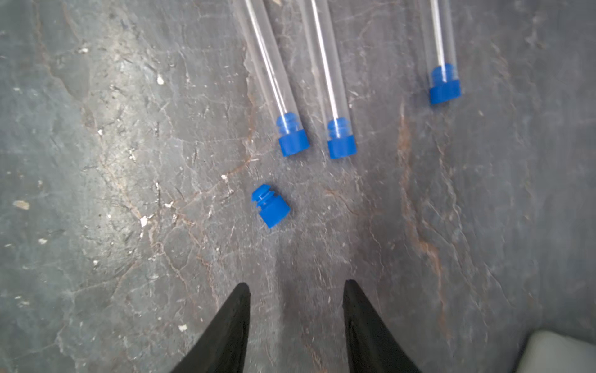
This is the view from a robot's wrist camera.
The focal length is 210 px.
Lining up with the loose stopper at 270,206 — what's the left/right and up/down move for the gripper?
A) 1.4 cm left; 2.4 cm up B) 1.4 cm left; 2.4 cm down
A
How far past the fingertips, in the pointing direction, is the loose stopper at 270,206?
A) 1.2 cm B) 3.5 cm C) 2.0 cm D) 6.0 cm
B
